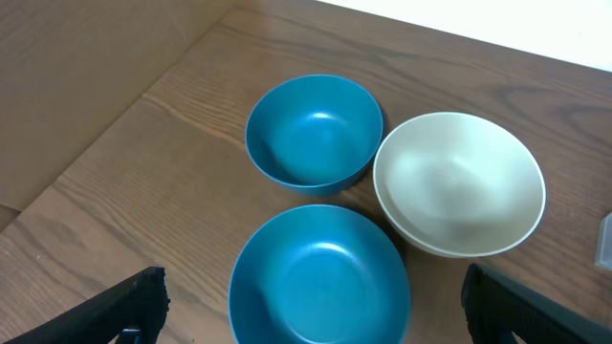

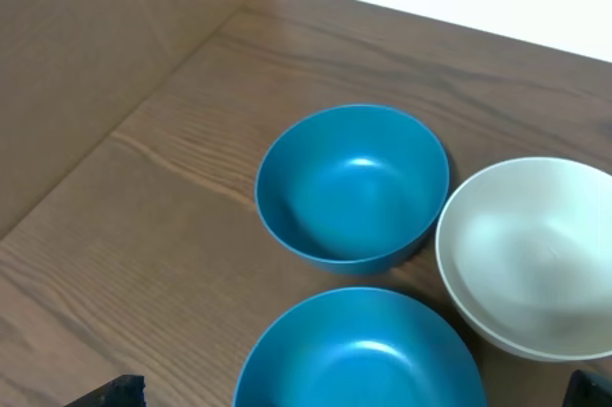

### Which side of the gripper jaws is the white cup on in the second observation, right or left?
right

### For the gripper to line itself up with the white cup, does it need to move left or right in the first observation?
right

